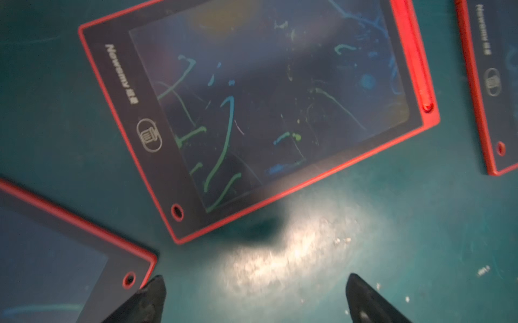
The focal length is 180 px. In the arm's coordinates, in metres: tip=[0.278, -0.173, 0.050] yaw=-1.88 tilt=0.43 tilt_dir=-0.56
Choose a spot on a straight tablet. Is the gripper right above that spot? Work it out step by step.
Straight tablet: pixel (256, 94)
Where the gripper would land: (250, 241)
Gap right in the image ≈ 0.005 m
Gap up in the image ≈ 0.099 m
Image right, in the arm's axes = (cos(yaw), sin(yaw)) = (cos(-1.88), sin(-1.88)) = (-0.304, -0.953)
Image up, in the arm's axes = (-sin(yaw), cos(yaw)) = (0.953, -0.304)
Move = gap right · image right + gap up · image up = 0.005 · (-0.304, -0.953) + 0.099 · (0.953, -0.304) = (0.093, -0.035) m
Goal = tip + move = (0.278, -0.173) + (0.093, -0.035) = (0.371, -0.208) m
Length of the move = √(0.093² + (-0.035)²) = 0.099 m
Lined up (within 0.02 m)? 0.099 ≥ 0.02, so no
